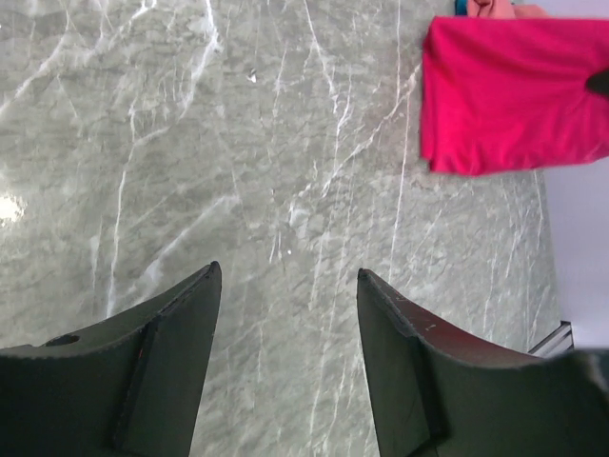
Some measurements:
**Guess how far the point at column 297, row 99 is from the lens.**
0.357 m.

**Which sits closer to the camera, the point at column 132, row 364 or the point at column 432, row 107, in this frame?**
The point at column 132, row 364.

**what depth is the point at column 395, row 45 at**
0.448 m.

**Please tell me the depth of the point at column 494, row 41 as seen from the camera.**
0.428 m.

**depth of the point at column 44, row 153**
0.236 m.

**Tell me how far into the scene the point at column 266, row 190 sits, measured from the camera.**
0.333 m.

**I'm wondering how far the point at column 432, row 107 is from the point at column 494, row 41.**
0.096 m.

